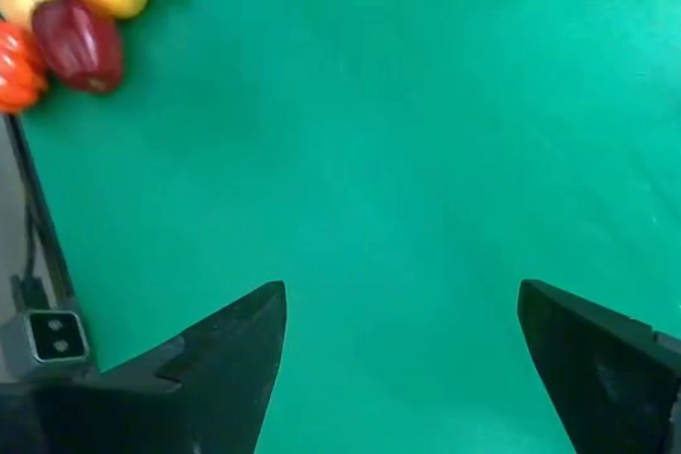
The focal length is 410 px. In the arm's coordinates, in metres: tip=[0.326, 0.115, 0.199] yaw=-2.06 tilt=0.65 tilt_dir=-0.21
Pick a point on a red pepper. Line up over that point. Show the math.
Red pepper: at (78, 39)
Spot straight below the gripper: (442, 324)
Offset right in the picture ~ -0.323 m
Offset up in the picture ~ 0.258 m
Picture right, in the arm's axes = (cos(yaw), sin(yaw)) = (cos(-2.06), sin(-2.06)) = (-0.470, -0.883)
Picture up, in the arm's axes = (-sin(yaw), cos(yaw)) = (0.883, -0.470)
Move = offset right * picture right + offset up * picture up = -0.323 * (-0.470, -0.883) + 0.258 * (0.883, -0.470) = (0.380, 0.164) m
Target = tip + move = (0.326, 0.115) + (0.380, 0.164) = (0.706, 0.279) m
Length of the move = sqrt(0.380**2 + 0.164**2) = 0.414 m
Lined up before moving (within 0.02 m)? 0.414 >= 0.02, so no
